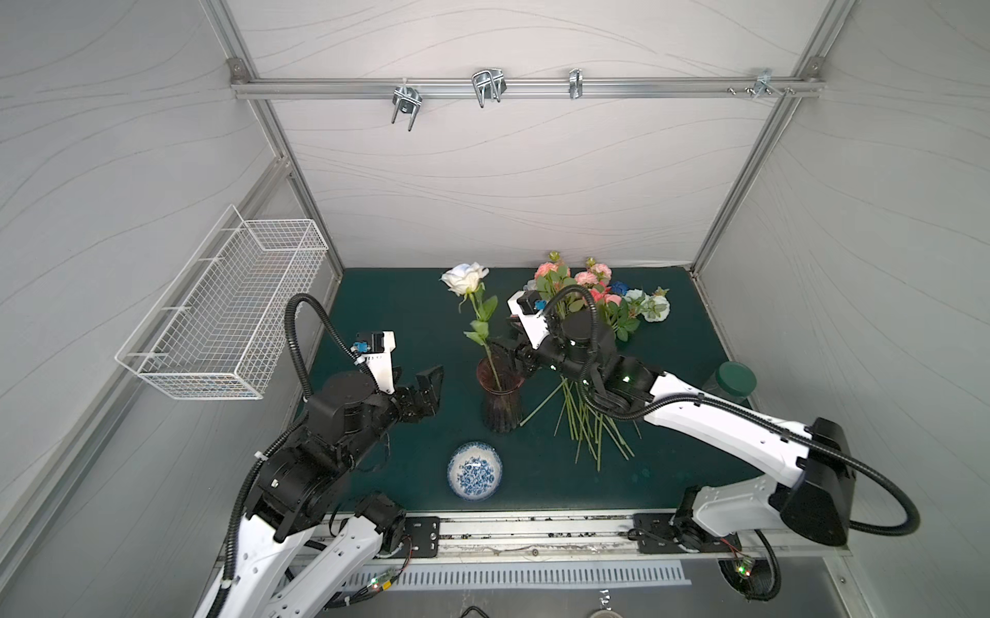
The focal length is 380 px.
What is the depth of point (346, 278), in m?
1.255
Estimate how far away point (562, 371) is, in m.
0.603
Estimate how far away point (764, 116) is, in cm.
91.1
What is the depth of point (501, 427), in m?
0.854
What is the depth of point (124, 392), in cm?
52.7
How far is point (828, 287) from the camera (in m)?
0.778
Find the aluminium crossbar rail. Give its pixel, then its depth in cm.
(240, 87), 79.2 cm
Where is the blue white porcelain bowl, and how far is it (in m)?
(475, 469), 0.831 m
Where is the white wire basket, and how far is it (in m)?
(221, 337), 0.685 m
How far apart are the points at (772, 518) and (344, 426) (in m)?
0.566
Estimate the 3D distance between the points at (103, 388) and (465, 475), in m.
0.614
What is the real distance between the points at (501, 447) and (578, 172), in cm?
72.4
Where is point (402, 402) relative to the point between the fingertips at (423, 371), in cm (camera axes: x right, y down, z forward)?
-1.0, 2.8, -9.8
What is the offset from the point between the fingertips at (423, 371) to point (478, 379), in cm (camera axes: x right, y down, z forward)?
8.9, 3.3, 9.2
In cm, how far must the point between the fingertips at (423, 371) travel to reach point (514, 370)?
15.8
